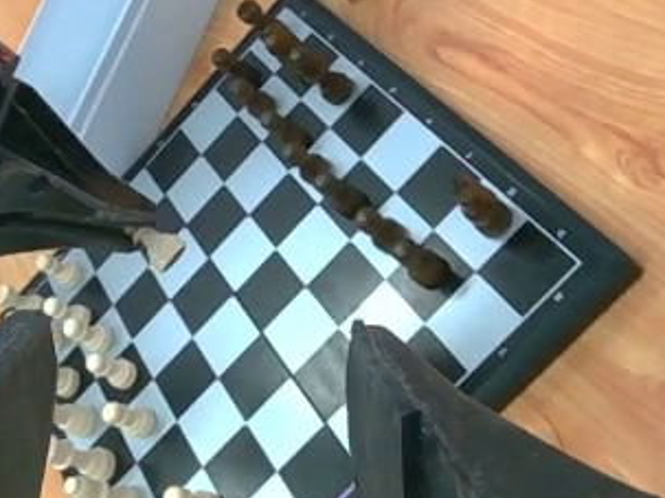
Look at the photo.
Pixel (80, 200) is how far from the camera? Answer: 343 millimetres
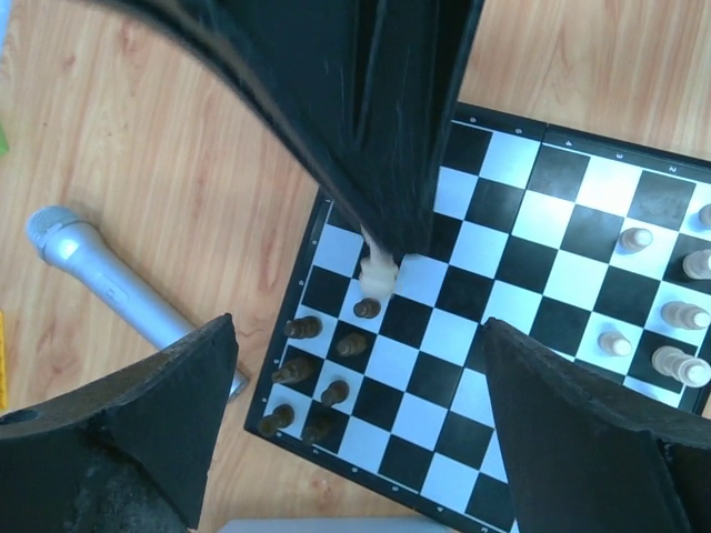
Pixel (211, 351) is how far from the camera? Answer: 124 millimetres
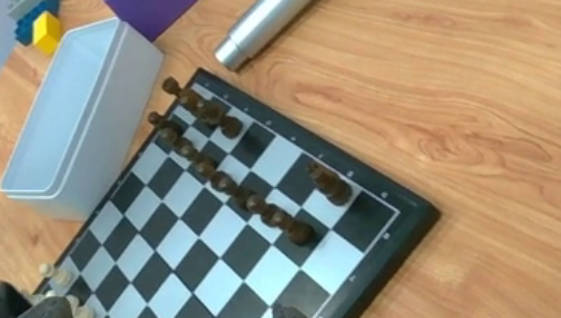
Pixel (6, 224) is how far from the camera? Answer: 705 millimetres
